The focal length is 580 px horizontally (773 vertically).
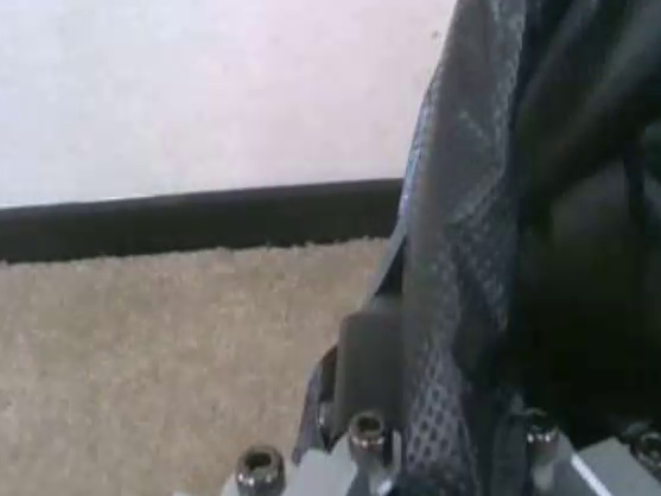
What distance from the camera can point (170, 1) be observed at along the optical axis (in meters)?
0.439

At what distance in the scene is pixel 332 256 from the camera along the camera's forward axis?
58.2 centimetres

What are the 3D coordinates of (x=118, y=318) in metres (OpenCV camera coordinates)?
(-0.200, 0.050, 0.563)

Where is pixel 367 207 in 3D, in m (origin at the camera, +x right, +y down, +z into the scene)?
(0.037, -0.030, 0.568)

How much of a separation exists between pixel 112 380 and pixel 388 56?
0.321 metres

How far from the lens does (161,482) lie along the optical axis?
472 millimetres

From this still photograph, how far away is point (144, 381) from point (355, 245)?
219 mm

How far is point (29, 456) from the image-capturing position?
0.496m

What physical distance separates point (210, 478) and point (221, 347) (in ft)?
0.319

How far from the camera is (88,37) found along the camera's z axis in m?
0.456

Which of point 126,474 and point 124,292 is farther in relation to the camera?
point 124,292

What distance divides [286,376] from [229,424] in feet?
0.186

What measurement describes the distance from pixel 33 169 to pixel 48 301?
102mm

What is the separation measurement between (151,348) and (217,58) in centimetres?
20.9

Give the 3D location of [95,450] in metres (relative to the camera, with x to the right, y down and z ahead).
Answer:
(-0.193, 0.126, 0.493)

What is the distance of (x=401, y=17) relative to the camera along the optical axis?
0.450 m

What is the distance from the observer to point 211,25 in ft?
1.484

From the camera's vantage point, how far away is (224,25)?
452 mm

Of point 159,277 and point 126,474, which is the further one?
point 159,277

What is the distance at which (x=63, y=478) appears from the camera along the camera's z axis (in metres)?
0.483
